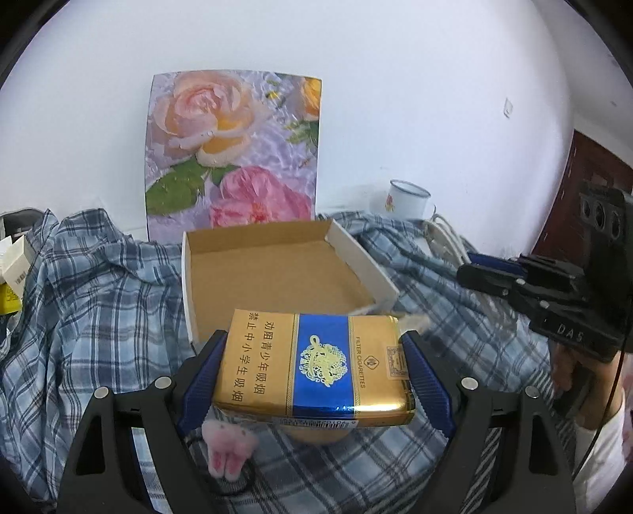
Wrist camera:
- Would you say the spot at pixel <269, 173> or the spot at pixel <153, 339> is farther from the camera? Use a full sentence.
- Out of the spot at pixel <269, 173> and the spot at pixel <153, 339>, the one further from the camera is the spot at pixel <269, 173>.
- What's the depth of the spot at pixel <292, 125> in this frame? Answer in inches. Round it. Tell me briefly.
- The spot at pixel <292, 125> sits 14 in from the camera.
- Does the spot at pixel <209, 116> fall at a range of less than 21 in from the camera? Return a boolean.
- true
- Tell me the distance from the viewpoint to the spot at pixel <360, 148>. Answer in inches. Round it. Use a full sentence.
- The z-distance from the camera to the spot at pixel <360, 148> is 21 in.
